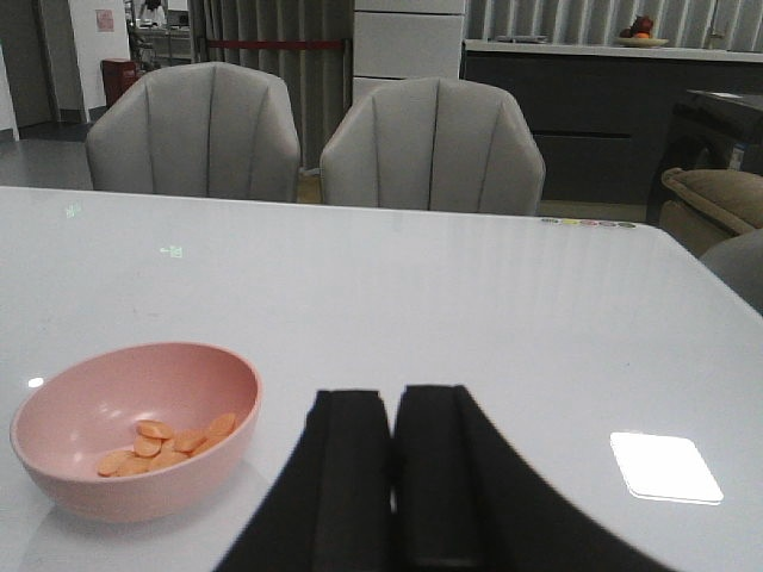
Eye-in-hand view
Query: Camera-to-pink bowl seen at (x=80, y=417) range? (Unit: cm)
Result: about 35.1 centimeters
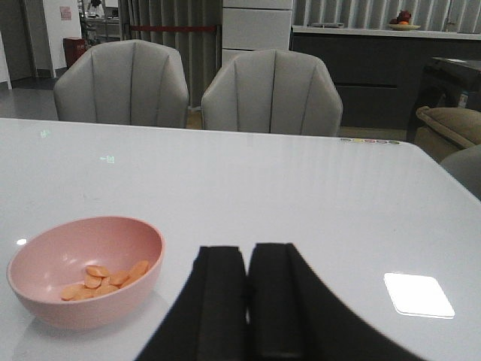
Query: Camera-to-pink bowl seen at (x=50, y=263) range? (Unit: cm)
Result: about 35.2 centimeters
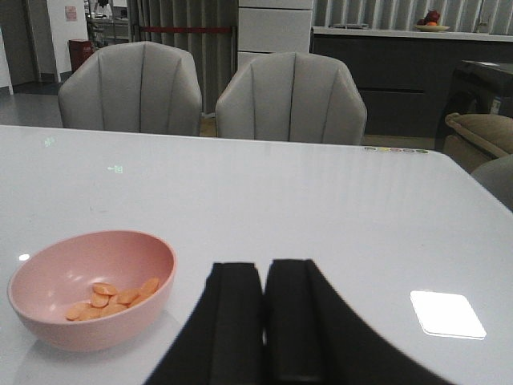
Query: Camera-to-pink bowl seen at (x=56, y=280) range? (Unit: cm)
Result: about 35.5 centimeters
